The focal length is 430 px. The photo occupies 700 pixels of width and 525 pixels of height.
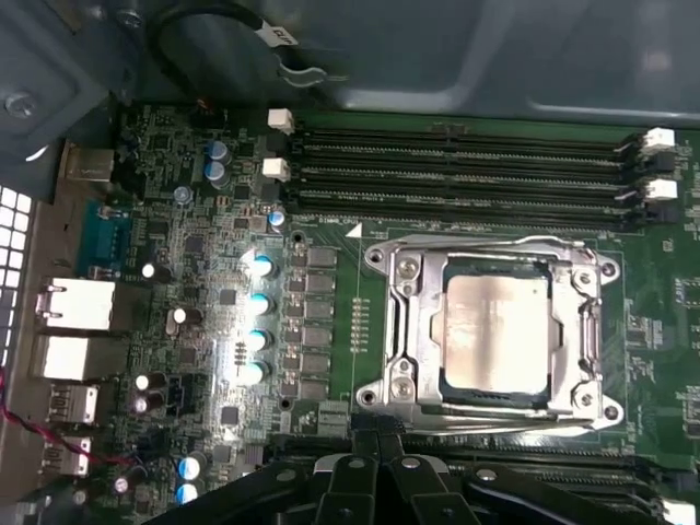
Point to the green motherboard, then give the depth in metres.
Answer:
(329, 218), 0.182 metres

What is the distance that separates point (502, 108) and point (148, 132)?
0.504 ft

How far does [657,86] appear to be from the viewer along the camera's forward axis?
16.1cm

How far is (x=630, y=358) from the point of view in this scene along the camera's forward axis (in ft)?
0.565

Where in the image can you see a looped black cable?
[203,9]

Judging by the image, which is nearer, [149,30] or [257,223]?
[149,30]

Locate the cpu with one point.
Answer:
(497,334)

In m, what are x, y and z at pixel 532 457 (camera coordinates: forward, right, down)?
(0.165, 0.070, 0.073)

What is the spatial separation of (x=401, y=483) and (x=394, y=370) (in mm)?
65

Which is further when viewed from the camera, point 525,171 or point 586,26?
point 525,171

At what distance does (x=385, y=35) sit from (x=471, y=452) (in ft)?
0.510

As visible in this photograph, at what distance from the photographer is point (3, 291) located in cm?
13.5

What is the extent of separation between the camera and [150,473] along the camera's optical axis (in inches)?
6.61

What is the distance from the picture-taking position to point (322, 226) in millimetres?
181

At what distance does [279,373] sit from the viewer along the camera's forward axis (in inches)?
6.80

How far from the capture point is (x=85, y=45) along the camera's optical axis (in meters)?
0.125

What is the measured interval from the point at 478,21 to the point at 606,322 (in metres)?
0.125

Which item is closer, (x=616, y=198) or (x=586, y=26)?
(x=586, y=26)

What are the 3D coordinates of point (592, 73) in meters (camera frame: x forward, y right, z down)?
(0.156, 0.088, -0.071)

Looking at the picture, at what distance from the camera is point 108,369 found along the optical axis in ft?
0.528
